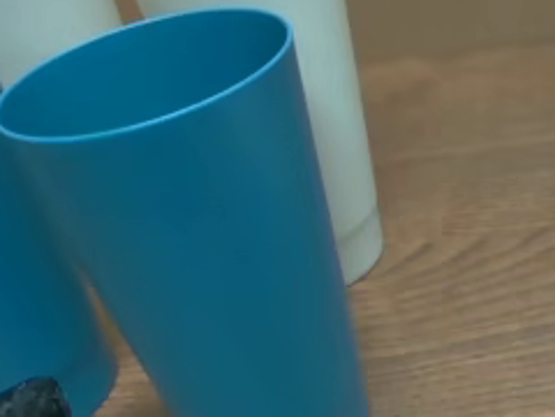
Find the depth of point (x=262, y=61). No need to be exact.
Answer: 0.26 m
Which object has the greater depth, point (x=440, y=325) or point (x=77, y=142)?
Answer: point (x=440, y=325)
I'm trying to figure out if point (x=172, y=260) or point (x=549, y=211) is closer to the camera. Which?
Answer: point (x=172, y=260)
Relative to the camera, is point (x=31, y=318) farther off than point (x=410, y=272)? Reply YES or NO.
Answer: NO
